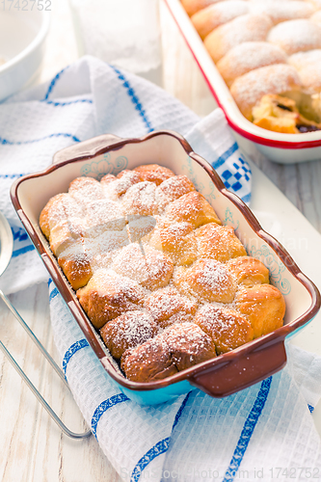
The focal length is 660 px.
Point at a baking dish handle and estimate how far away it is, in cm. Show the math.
Pixel: (242, 370)
Edge pixels: (198, 388), (285, 352)
Span in pixels = √((285 - 198)² + (388 - 352)²) = 94 px
Physical span ≈ 7.0 cm
Distance = focal length · physical span / span in pixels = 660 · 7.0 / 94 = 49.1 cm
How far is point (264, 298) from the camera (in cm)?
53.3
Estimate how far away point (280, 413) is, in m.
0.536
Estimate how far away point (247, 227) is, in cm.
58.2
